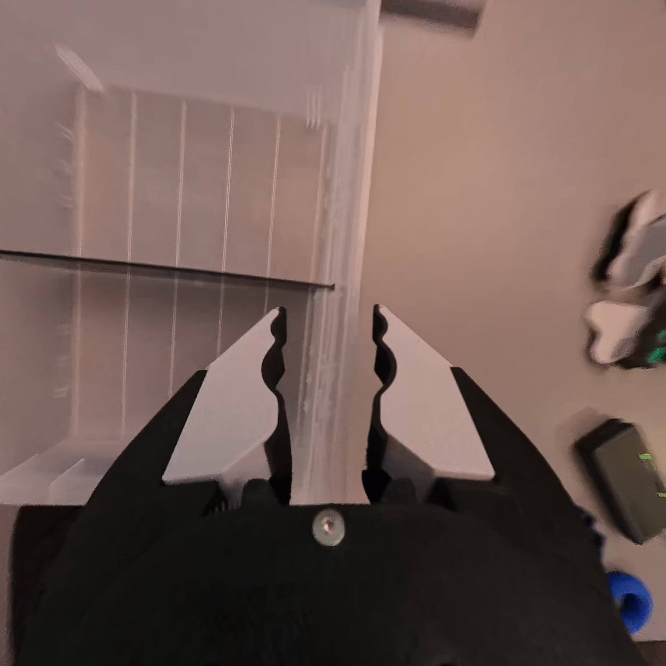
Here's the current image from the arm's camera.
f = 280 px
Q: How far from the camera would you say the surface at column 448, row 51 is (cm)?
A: 22.4 centimeters
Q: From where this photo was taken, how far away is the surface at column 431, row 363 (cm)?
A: 9.6 centimeters
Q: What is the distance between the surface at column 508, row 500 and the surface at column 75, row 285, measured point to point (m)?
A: 0.287 meters
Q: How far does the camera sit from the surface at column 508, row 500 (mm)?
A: 58 millimeters
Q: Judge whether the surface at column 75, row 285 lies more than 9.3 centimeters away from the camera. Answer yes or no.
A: yes
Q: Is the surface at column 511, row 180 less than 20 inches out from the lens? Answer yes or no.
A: yes
